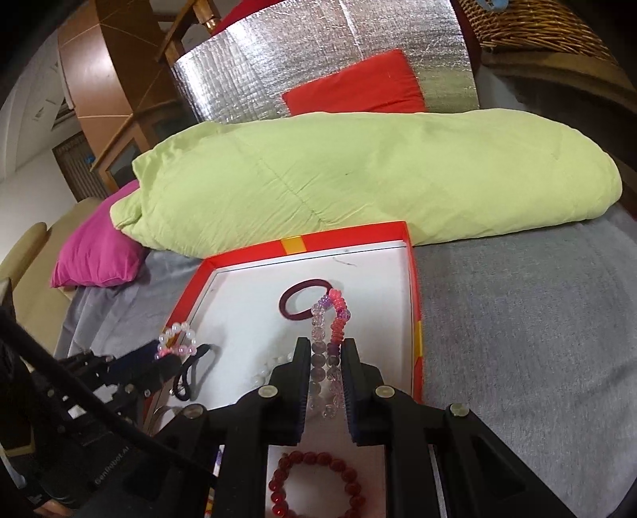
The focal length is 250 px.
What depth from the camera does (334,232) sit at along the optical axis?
249mm

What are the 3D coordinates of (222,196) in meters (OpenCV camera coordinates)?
(-0.123, -0.104, 0.270)

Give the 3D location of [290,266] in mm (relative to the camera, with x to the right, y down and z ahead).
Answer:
(-36, -16, 273)

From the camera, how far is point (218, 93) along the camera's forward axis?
0.639 metres

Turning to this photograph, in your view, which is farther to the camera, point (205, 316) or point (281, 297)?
point (205, 316)

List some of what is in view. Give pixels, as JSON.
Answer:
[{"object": "black hair tie", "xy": [177, 385]}]

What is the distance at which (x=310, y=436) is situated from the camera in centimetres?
13.9

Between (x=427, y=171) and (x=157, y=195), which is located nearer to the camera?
(x=427, y=171)

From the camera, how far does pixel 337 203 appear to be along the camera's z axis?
9.64 inches

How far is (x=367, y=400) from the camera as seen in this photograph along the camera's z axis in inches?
2.89

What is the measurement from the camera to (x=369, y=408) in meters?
0.072

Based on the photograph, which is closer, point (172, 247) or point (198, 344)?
point (198, 344)

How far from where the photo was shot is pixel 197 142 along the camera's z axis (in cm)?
37.6

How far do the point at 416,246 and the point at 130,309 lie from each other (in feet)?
1.790

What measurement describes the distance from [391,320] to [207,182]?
0.882ft

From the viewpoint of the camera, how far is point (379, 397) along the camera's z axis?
7.3 centimetres

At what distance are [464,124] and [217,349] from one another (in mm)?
374

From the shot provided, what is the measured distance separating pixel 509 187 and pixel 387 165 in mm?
126
